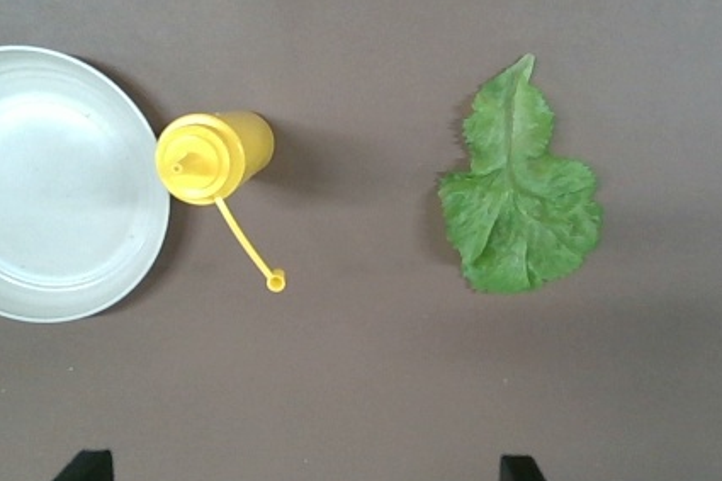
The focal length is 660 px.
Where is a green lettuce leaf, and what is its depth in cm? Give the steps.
Location: (524, 215)
Edge pixels: (472, 114), (556, 277)
Size in pixels = sqrt((556 - 472)**2 + (277 - 114)**2) = 183 px
Real size ~ 13.8 cm
Depth = focal length * real size / size in pixels = 660 * 13.8 / 183 = 49.8 cm
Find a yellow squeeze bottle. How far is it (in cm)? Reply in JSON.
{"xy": [206, 152], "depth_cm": 33.1}
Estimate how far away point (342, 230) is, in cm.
49.2
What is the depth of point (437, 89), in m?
0.47
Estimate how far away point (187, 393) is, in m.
0.52
